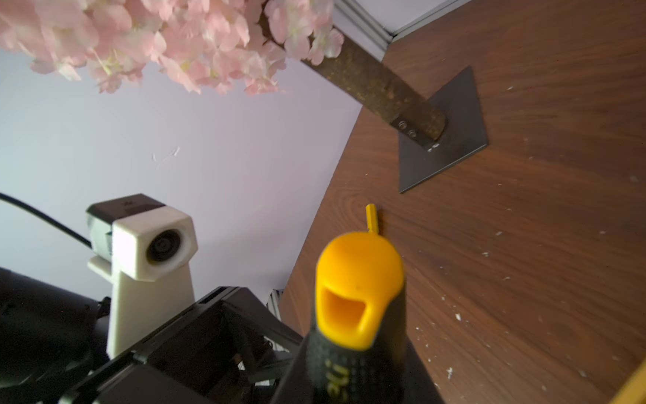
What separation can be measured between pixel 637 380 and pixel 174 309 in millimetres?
257

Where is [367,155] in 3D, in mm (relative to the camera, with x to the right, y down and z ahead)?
(100, -95, 535)

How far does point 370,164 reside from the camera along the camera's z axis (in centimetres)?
51.0

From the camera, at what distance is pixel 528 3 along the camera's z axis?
292 mm

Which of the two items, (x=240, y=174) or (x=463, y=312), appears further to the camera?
(x=240, y=174)

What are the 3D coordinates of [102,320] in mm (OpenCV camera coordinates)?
(-164, 83, 201)

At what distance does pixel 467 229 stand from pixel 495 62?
213 millimetres

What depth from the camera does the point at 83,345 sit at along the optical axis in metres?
0.187

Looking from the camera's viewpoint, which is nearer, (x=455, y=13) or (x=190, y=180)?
(x=455, y=13)

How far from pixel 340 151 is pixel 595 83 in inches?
19.73

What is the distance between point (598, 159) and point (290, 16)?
10.51 inches

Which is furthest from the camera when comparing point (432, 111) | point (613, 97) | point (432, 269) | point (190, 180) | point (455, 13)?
point (190, 180)

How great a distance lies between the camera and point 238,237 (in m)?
0.669

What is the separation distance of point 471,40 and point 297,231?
0.546 m

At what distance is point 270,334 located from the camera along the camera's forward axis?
16.3 cm

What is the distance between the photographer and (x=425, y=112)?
12.74 inches

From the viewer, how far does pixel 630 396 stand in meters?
0.101

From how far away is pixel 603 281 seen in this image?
0.526 ft

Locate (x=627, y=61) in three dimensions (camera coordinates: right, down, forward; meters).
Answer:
(0.257, -0.111, 0.186)

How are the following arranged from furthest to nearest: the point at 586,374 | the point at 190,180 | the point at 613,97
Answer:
the point at 190,180 → the point at 613,97 → the point at 586,374

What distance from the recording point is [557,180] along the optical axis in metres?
0.206

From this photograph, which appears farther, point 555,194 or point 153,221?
point 555,194

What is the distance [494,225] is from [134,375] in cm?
30.1
